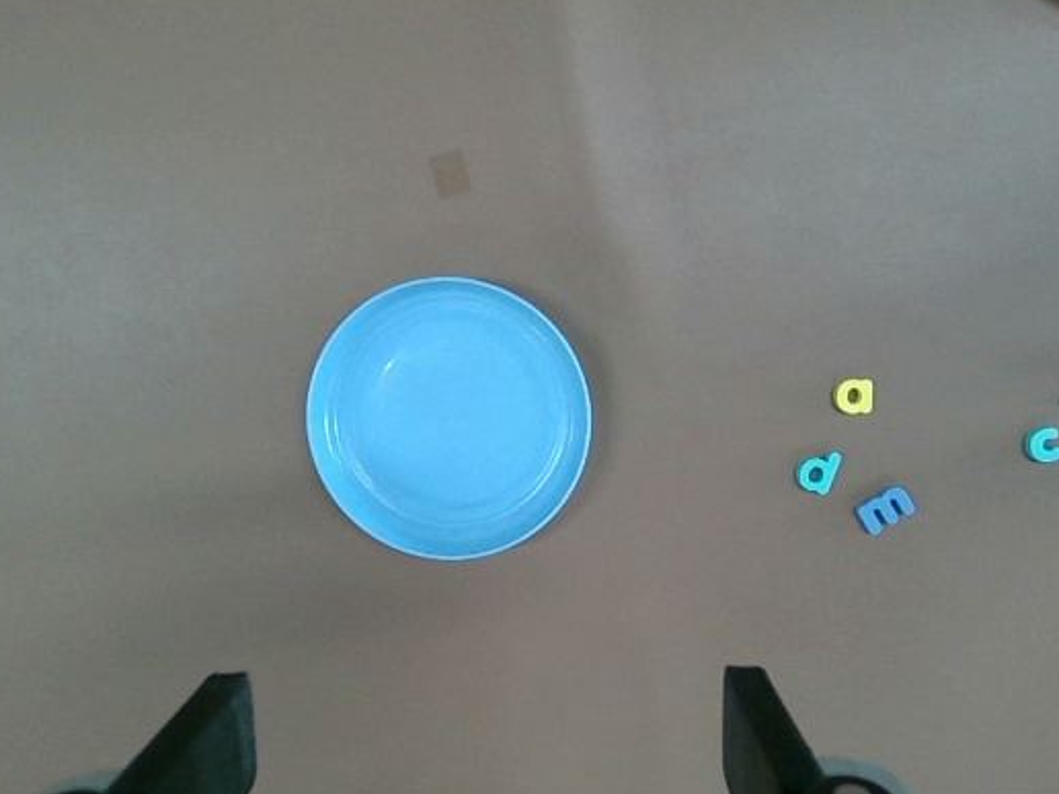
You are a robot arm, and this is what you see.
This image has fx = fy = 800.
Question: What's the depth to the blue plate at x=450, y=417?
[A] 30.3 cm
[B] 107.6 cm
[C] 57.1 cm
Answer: [C] 57.1 cm

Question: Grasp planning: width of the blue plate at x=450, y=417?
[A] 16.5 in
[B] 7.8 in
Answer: [B] 7.8 in

